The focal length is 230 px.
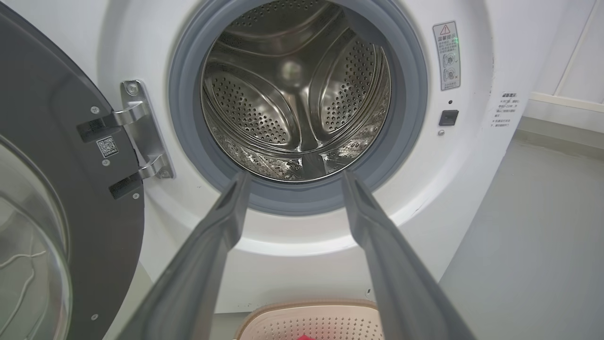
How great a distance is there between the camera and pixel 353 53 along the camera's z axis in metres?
0.644

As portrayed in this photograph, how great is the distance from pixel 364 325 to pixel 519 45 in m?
0.510

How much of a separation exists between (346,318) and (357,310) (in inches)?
1.39

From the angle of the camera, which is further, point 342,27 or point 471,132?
point 342,27

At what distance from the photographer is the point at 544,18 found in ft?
0.793

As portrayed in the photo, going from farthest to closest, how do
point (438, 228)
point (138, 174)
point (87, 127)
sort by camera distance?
1. point (438, 228)
2. point (138, 174)
3. point (87, 127)

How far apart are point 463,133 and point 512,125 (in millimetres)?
62

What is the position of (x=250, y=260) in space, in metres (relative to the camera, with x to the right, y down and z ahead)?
(-0.092, 0.179, 0.430)

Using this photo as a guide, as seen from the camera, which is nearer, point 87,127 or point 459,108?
point 87,127

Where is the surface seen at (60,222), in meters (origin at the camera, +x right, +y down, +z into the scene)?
(-0.242, 0.059, 0.224)

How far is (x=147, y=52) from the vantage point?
0.264 m

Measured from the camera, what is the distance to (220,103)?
69.3 centimetres

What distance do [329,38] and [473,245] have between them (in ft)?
2.449

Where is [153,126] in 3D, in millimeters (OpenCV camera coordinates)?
(-194, -50, 305)

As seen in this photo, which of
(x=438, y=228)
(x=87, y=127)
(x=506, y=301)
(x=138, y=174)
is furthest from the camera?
(x=506, y=301)

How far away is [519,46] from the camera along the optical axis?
25.7 centimetres

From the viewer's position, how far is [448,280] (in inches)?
23.91

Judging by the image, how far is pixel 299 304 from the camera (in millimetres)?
437

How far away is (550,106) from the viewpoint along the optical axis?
4.287 feet

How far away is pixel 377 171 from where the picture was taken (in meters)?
0.365

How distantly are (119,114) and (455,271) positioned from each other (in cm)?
81.6

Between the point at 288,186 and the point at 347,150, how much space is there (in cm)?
30.6

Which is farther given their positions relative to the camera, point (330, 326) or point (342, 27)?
point (342, 27)
